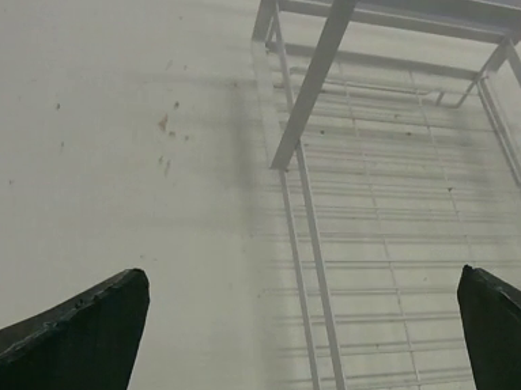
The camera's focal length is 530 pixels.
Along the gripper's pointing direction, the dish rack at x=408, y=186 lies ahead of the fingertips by 32.2 cm.
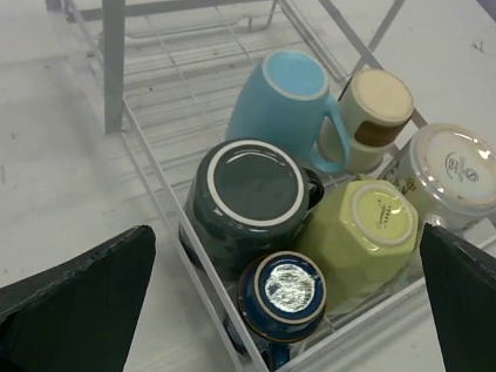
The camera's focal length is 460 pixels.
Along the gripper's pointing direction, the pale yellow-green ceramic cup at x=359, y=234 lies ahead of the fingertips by 9.5 cm.
